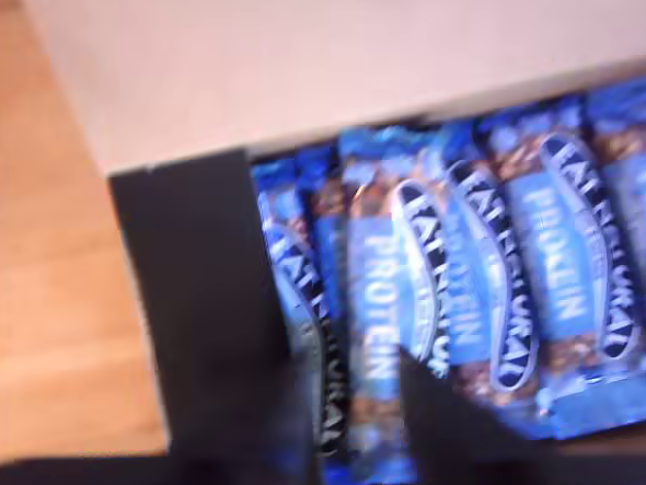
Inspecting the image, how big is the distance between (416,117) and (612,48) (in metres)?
0.068

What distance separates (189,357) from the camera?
6.74 inches

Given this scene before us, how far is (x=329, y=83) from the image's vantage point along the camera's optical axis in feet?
0.545

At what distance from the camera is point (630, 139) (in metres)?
0.198

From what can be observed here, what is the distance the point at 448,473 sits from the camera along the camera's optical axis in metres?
0.083

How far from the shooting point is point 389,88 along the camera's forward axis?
0.552ft

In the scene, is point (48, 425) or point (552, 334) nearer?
point (552, 334)

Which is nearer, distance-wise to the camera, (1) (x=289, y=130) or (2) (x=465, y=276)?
(1) (x=289, y=130)

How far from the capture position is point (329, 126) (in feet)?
0.571

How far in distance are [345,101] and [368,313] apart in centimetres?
7.5

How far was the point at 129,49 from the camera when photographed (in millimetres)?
158

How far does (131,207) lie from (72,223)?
0.114m

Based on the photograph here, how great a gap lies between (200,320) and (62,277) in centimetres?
13.5

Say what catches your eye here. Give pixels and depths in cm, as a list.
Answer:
- blue bars [494, 281]: 19.5 cm

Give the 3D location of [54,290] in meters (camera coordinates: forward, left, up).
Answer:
(0.267, 0.142, -0.026)

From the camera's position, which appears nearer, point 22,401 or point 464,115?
point 464,115

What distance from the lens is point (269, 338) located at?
0.558ft

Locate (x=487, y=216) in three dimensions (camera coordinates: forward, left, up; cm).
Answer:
(19.8, -6.6, 1.1)
